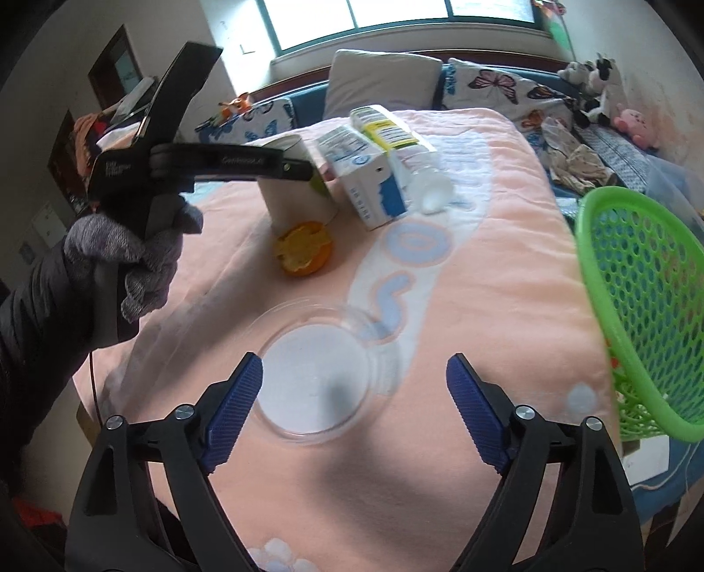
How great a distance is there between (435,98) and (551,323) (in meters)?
1.183

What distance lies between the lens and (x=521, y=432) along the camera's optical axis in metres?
0.062

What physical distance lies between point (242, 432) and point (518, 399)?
0.528ft

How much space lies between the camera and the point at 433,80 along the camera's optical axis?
0.890 meters

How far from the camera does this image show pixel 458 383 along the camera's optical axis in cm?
10.1

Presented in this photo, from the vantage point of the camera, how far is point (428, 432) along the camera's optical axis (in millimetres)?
120

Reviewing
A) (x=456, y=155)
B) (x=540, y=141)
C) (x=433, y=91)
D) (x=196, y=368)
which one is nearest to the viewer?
(x=196, y=368)

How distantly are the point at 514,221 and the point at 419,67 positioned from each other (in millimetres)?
1091

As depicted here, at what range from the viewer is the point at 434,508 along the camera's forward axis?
92 mm

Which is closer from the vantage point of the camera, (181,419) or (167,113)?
(181,419)

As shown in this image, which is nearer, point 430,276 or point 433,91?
point 430,276

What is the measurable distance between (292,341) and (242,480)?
0.327ft

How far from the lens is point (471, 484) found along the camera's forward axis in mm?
95

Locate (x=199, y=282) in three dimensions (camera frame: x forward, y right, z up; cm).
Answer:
(25.4, -16.4, 0.2)

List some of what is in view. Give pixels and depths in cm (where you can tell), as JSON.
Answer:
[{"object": "clear plastic lid", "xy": [317, 379]}, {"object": "cartons", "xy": [374, 176], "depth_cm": 20.0}, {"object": "green mesh basket", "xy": [647, 308]}, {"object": "crumpled clear cup", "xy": [429, 189]}]

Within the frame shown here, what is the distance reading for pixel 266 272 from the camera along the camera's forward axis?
234 millimetres

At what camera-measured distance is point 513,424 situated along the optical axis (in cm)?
6.6

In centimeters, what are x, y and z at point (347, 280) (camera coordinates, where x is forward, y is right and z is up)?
(20.5, -0.5, 0.3)
